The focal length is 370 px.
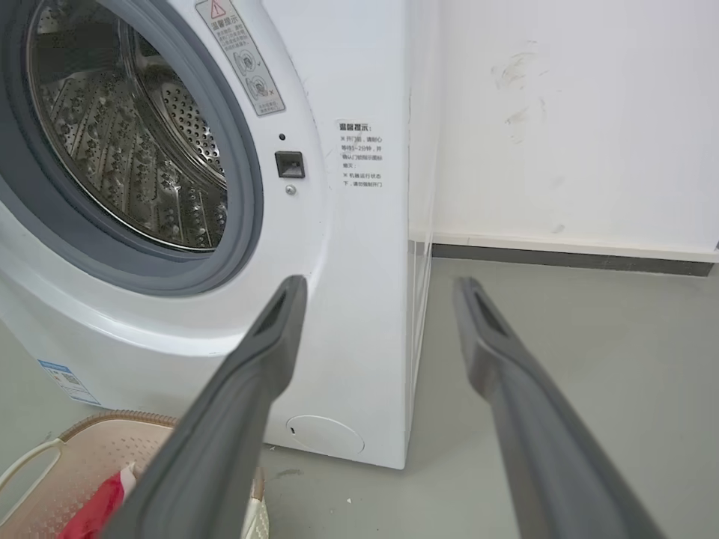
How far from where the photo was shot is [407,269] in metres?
0.327

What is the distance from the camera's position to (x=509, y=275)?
930 mm

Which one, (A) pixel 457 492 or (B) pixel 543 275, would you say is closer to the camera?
(A) pixel 457 492

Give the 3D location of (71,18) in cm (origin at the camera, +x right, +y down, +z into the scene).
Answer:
(-37.3, -32.5, 46.5)

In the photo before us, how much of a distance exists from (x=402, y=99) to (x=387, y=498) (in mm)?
536

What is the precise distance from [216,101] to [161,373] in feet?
1.321

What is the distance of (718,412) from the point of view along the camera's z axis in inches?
22.84

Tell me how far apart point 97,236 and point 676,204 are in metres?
1.082

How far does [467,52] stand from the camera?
0.721 meters

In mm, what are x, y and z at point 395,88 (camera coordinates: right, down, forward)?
(23, -116, 232)

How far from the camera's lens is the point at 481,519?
0.501m

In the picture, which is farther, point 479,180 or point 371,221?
point 479,180

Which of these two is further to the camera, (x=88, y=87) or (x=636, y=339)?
(x=636, y=339)

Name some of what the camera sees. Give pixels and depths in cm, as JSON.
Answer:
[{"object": "dark skirting", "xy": [571, 257], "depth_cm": 91.3}, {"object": "cream basket", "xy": [47, 480], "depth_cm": 46.6}]

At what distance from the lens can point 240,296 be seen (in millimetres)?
418

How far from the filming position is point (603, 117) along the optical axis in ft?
2.347

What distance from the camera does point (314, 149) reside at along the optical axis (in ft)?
0.943

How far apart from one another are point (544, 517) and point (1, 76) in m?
0.575
